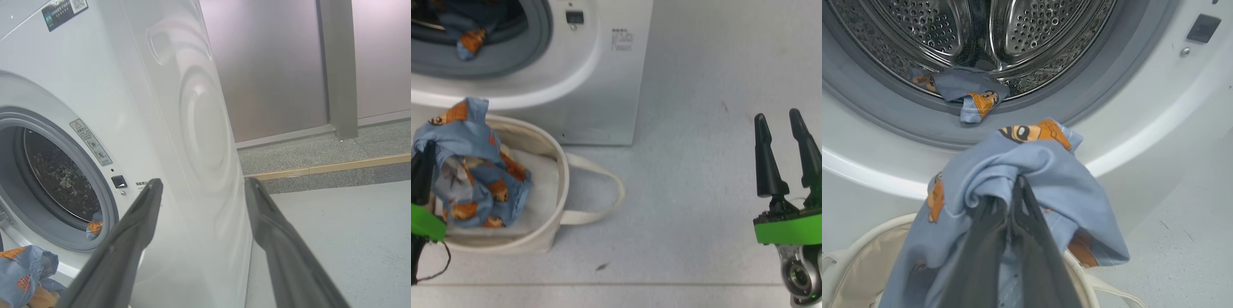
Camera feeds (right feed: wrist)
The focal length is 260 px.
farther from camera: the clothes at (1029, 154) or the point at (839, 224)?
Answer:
The point at (839, 224)
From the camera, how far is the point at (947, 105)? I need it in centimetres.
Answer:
Roughly 32.3 cm
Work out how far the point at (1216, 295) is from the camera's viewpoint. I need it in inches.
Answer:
Roughly 22.3 in
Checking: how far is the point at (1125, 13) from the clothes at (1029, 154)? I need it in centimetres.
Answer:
Roughly 20.8 cm
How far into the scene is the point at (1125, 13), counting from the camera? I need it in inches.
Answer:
Roughly 9.3 in
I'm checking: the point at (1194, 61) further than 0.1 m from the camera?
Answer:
Yes
